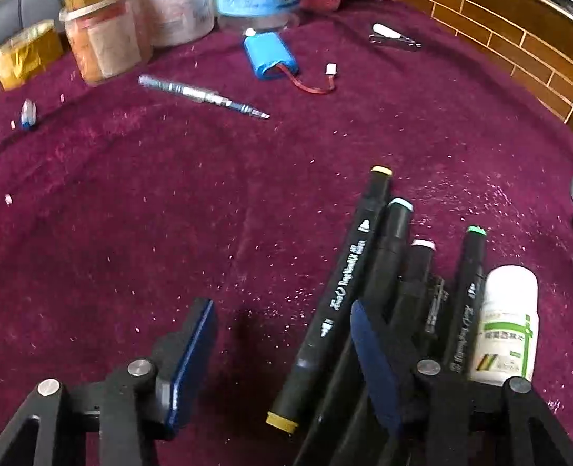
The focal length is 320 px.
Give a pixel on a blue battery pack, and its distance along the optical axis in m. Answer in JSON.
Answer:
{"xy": [271, 58], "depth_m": 0.248}

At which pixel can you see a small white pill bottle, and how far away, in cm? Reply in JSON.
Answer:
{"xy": [508, 324], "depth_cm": 11.3}

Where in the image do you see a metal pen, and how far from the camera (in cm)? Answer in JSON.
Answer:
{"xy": [205, 96], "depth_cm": 23.5}

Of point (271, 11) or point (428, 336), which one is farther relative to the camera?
point (271, 11)

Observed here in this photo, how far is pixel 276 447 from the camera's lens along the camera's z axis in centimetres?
11.6

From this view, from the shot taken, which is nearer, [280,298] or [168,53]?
[280,298]

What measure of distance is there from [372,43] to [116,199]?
0.30 m

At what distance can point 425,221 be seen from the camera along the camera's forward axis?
0.592ft

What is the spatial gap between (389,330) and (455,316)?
0.06m

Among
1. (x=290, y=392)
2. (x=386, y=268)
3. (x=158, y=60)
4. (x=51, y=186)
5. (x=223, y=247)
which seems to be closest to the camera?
(x=290, y=392)

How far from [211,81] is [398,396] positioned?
0.27 meters

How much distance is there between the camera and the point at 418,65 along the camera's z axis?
285 millimetres

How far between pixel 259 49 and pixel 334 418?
0.929 feet

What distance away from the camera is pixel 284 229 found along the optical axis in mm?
176

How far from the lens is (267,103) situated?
0.777ft

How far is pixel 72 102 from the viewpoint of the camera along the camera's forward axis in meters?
0.25

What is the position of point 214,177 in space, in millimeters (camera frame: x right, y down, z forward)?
(-44, -34, 196)

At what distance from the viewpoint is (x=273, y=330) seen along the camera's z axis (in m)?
0.15

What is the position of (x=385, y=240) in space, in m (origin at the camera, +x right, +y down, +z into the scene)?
(0.049, 0.004, 0.156)

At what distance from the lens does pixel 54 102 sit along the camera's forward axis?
251mm
